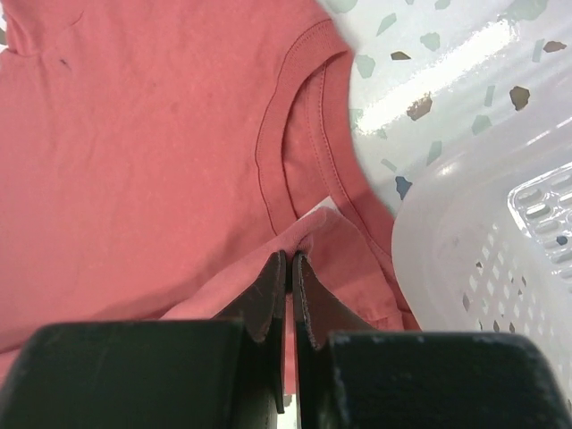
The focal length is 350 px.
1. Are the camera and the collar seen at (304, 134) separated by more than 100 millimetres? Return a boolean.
true
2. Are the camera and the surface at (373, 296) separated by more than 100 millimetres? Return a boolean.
true
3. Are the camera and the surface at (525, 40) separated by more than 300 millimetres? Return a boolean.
false
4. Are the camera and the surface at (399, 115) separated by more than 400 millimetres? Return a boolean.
false
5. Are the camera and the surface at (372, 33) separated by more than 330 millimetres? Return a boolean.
false
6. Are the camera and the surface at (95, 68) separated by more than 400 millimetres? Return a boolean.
false
